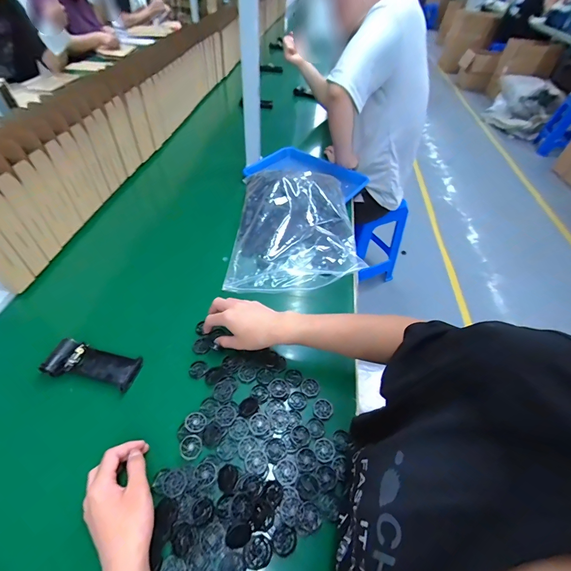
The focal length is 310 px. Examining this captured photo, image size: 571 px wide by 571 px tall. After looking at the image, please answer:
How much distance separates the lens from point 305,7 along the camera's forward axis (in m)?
1.299

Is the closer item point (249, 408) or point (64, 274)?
point (249, 408)

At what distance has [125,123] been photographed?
35.30 inches

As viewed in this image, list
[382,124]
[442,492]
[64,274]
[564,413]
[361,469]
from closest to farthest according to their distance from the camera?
[564,413] < [442,492] < [361,469] < [64,274] < [382,124]

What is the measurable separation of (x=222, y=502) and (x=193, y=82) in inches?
61.40

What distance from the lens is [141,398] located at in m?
0.773

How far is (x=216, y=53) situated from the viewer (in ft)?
5.150

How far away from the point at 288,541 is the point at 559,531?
334 millimetres

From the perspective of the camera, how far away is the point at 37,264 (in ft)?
2.151

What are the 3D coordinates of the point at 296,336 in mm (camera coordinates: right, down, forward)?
(18, 81, 489)

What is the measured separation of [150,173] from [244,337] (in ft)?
2.593

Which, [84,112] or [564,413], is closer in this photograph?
[564,413]

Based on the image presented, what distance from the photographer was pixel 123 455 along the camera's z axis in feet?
1.317

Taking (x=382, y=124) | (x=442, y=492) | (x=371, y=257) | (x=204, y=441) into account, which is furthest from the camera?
(x=371, y=257)

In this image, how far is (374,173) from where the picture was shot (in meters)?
1.086

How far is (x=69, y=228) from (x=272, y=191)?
0.493 metres

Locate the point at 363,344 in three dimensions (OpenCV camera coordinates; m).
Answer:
(0.118, 0.089, 0.466)

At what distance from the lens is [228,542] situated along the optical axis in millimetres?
372

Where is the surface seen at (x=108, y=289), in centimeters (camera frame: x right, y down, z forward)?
(-45.6, 1.1, 79.2)

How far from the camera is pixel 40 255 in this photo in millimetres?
662

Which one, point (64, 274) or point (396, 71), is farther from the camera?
point (396, 71)

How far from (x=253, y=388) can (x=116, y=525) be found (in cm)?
23.9

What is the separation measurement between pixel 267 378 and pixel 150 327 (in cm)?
45.6
